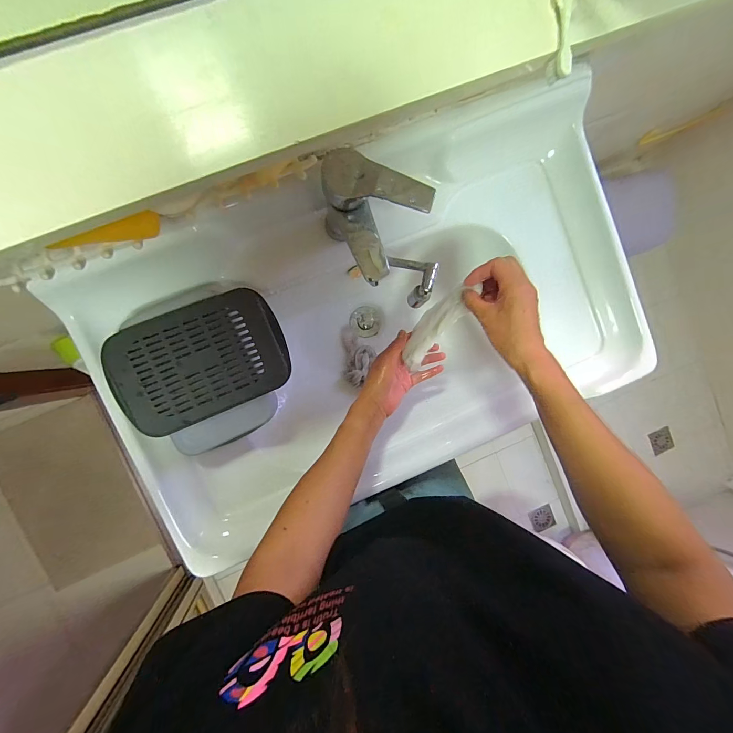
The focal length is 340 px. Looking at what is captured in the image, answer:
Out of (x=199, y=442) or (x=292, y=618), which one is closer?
(x=292, y=618)

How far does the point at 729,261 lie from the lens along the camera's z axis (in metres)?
1.166

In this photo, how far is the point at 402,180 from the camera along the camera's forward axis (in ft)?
1.202

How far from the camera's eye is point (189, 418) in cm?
44.9

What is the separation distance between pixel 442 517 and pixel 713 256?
1521 mm

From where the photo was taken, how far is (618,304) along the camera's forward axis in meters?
0.569

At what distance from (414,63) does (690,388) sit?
194.0 cm

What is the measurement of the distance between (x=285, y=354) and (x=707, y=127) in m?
1.592

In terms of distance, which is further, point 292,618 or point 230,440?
point 230,440

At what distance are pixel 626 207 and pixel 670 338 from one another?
0.608 m

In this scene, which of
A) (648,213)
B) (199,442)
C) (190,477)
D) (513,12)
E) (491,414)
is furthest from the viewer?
(648,213)

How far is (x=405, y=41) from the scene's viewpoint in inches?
9.01

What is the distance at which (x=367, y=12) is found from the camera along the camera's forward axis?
0.734 ft

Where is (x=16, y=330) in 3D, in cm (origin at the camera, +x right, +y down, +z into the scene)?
(-73.2, -7.5, 72.0)

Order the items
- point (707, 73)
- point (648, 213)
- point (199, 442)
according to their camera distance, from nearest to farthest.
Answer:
point (199, 442), point (707, 73), point (648, 213)

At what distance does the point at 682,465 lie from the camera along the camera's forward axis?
61.58 inches

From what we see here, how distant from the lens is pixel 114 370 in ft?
1.422

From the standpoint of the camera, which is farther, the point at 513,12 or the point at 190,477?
the point at 190,477

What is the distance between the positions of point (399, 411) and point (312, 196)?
0.372 m

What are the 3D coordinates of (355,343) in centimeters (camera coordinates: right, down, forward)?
(-2.2, -4.5, 66.9)

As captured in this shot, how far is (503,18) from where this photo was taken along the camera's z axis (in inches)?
9.31

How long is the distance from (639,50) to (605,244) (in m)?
1.151

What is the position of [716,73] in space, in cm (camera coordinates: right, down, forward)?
(106.4, -89.2, 104.6)
